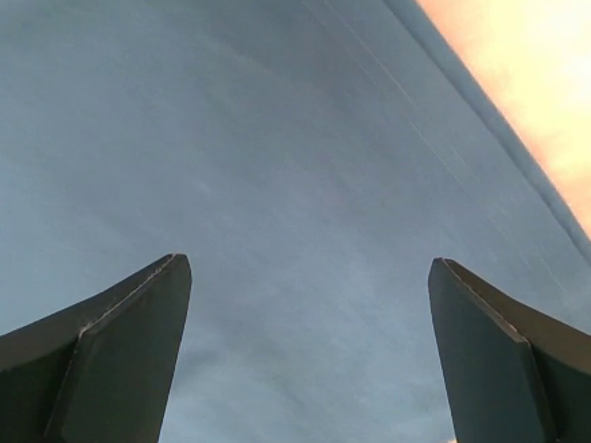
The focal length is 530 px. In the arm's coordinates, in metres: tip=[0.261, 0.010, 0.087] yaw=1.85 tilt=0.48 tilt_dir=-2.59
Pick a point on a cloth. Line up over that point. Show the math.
Cloth: at (135, 72)
Where the gripper would land: (334, 175)
Gap right in the picture ≈ -0.080 m
Gap up in the picture ≈ 0.041 m
Picture right, in the arm's axes = (cos(yaw), sin(yaw)) = (cos(1.85), sin(1.85)) = (-0.276, 0.961)
Picture up, in the arm's axes = (-sin(yaw), cos(yaw)) = (-0.961, -0.276)
Move = gap right × picture right + gap up × picture up = -0.080 × (-0.276, 0.961) + 0.041 × (-0.961, -0.276) = (-0.017, -0.088) m
Goal = tip + move = (0.261, 0.010) + (-0.017, -0.088) = (0.244, -0.078) m
Distance to move = √((-0.017)² + (-0.088)²) = 0.090 m
Lined up already (within 0.02 m)? 0.090 ≥ 0.02, so no
